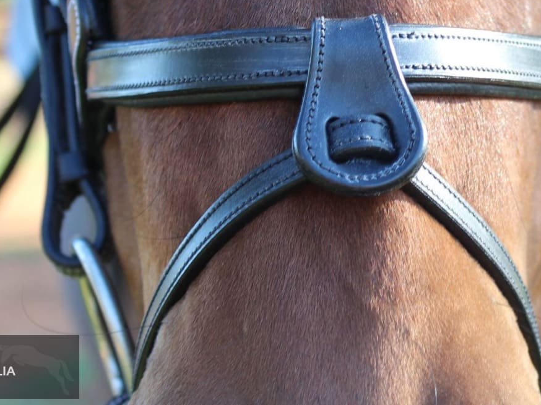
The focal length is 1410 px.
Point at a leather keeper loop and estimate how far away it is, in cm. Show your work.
Position in the image: (363, 98)
Edge pixels: (348, 18), (364, 193)
Span in pixels = sqrt((364 - 348)**2 + (193 - 18)**2) = 176 px
Real span ~ 5.3 cm
Distance from the camera = focal length * real span / span in pixels = 1410 * 5.3 / 176 = 42.5 cm
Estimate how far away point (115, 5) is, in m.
0.496
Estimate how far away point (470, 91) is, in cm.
45.2
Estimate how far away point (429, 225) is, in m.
0.428
